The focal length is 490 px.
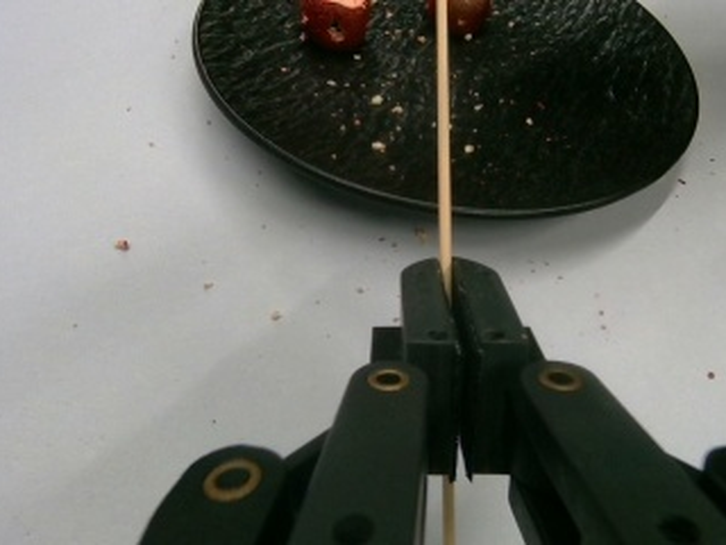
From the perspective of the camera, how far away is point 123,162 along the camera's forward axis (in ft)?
0.599

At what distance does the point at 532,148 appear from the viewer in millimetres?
181

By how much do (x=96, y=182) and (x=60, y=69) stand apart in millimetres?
72

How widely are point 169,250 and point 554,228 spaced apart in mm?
133

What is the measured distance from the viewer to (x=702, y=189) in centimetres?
19.2

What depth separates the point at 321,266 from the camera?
16.1cm

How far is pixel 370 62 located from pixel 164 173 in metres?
0.098

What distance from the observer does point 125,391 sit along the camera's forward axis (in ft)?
0.442

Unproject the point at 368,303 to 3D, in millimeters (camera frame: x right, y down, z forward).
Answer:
(2, 10, 154)

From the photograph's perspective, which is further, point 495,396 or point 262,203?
point 262,203

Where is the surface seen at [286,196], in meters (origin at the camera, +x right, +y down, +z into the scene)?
(-0.027, -0.027, 0.177)

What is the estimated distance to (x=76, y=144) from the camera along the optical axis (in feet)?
0.612

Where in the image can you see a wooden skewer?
(441,137)

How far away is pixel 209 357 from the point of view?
14.1cm

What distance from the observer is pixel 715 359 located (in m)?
0.148

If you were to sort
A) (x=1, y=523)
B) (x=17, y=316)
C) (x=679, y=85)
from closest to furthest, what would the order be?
(x=1, y=523) → (x=17, y=316) → (x=679, y=85)

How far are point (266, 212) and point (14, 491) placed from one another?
10.2 cm

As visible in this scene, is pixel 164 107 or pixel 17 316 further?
pixel 164 107
